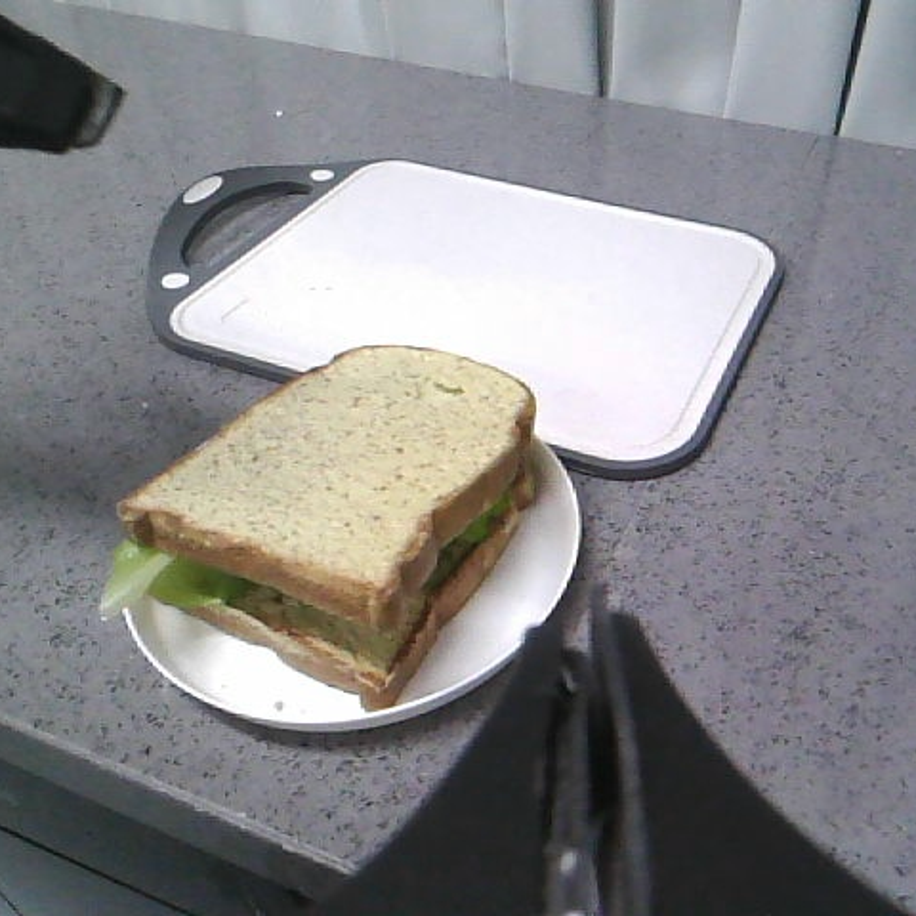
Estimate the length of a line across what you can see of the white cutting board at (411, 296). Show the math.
Physical size ≈ 35.6 cm
Endpoints: (158, 242), (736, 366)
Apparent size = √((736 - 158)² + (366 - 242)²) = 591 px
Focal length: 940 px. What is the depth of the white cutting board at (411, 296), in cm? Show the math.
Depth = focal length · physical size / apparent size = 940 · 35.6 / 591 = 56.6 cm
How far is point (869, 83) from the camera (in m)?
0.705
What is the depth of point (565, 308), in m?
0.539
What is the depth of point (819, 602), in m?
0.390
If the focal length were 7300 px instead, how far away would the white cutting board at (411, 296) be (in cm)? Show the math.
Depth = focal length · physical size / apparent size = 7300 · 35.6 / 591 = 439.7 cm
